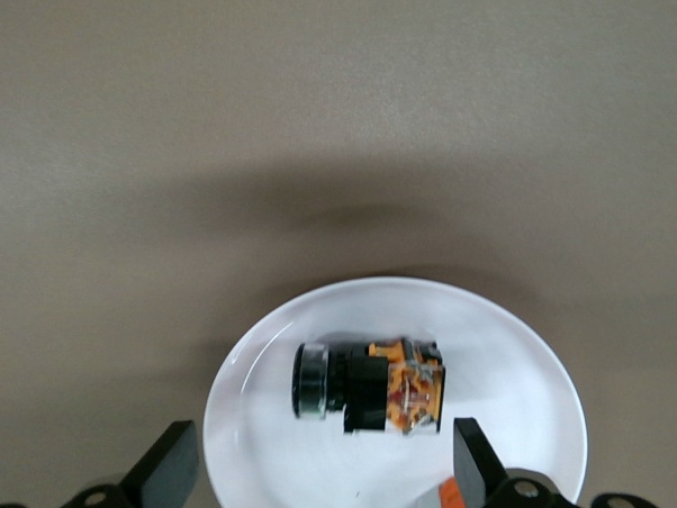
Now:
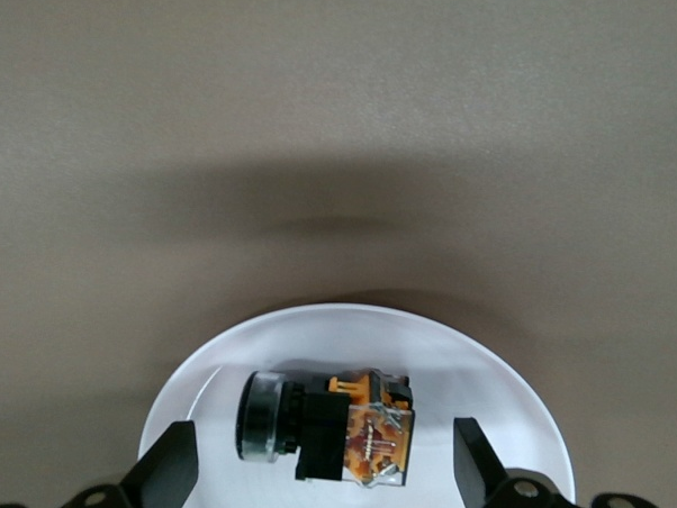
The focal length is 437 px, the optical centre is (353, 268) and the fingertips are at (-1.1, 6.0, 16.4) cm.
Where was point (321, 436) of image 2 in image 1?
[365, 394]
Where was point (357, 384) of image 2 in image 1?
[392, 349]
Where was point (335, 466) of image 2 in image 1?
[379, 419]
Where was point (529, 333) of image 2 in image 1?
[539, 295]
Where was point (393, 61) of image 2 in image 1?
[410, 67]
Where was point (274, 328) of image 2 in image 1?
[317, 304]
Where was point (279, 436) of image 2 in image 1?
[329, 396]
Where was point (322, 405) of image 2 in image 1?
[364, 367]
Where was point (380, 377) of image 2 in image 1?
[411, 342]
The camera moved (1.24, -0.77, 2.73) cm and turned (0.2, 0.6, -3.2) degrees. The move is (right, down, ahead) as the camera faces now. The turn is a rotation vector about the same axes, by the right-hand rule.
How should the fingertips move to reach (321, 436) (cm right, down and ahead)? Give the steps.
Same point in image 1: (365, 394)
Lens distortion: small
With the camera's turn undone = (365, 394) rotated by (-0.2, -0.6, 3.2) degrees = (353, 396)
Disparity in y = 396 - 436 = -40 px
Pixels from centre = 396 - 268 = 128 px
Depth = (focal length · move down - pixels from centre · move ahead) / disparity = (437 · (-0.77) - 128 · 2.73) / (-40) = (-336.49 - 349.44) / (-40) = -685.93 / (-40) = 17.1 cm
Right of the camera = (x - centre x) · depth / focal length = (321 - 353) · 17.1 / 437 = -1.3 cm
Down from the camera = (y - centre y) · depth / focal length = (436 - 268) · 17.1 / 437 = 6.6 cm
From the fingertips = (right, down, depth) - fingertips = (-1.3, 6.6, 17.1) - (-1.1, 6.0, 16.4) = (-0.2, 0.6, 0.7) cm
Would closing now pinch that exact spot? maybe
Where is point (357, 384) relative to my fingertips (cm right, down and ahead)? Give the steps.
Same point in image 1: (392, 349)
Lens distortion: small
With the camera's turn undone = (392, 349) rotated by (-0.2, -0.6, 3.2) degrees = (383, 352)
Disparity in y = 352 - 384 = -32 px
Pixels from centre = 352 - 268 = 84 px
Depth = (focal length · move down - pixels from centre · move ahead) / disparity = (437 · (-0.77) - 84 · 2.73) / (-32) = (-336.49 - 229.32) / (-32) = -565.81 / (-32) = 17.7 cm
Right of the camera = (x - centre x) · depth / focal length = (357 - 353) · 17.7 / 437 = 0.2 cm
Down from the camera = (y - centre y) · depth / focal length = (384 - 268) · 17.7 / 437 = 4.7 cm
From the fingertips = (right, down, depth) - fingertips = (0.2, 4.7, 17.7) - (-1.1, 6.0, 16.4) = (1.3, -1.3, 1.3) cm
Would closing now pinch that exact spot? maybe
